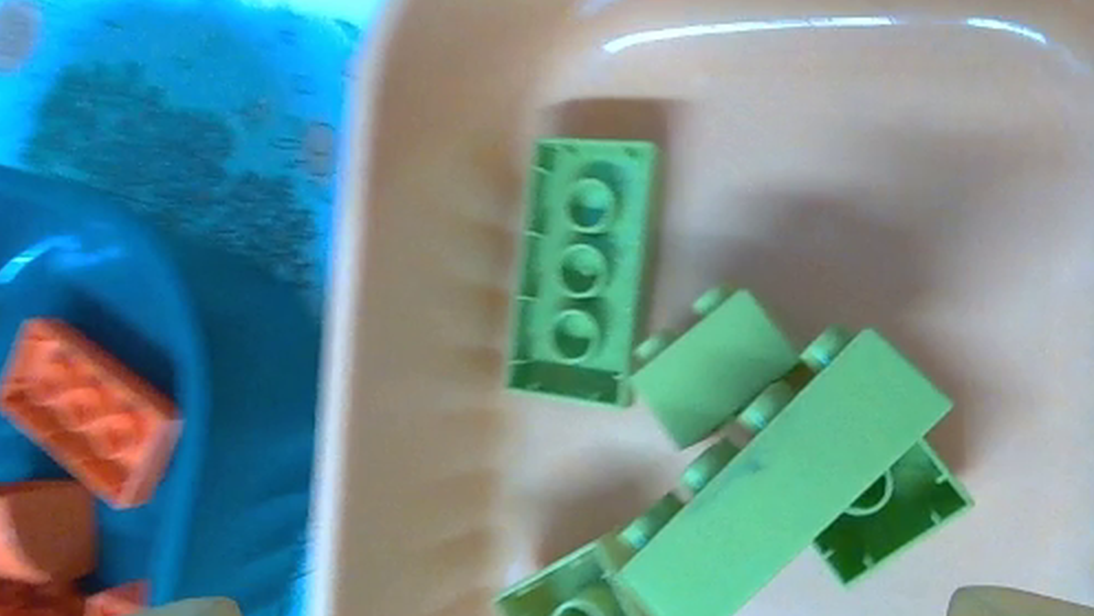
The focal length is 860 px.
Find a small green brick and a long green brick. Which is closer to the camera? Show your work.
Small green brick: at (703, 372), depth ≈ 17.7 cm
Long green brick: at (870, 405), depth ≈ 14.3 cm
Compare the depths: 14.3 < 17.7
Closer: long green brick
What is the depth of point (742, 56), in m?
0.20
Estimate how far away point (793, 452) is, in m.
0.15
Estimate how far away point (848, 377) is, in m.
0.14
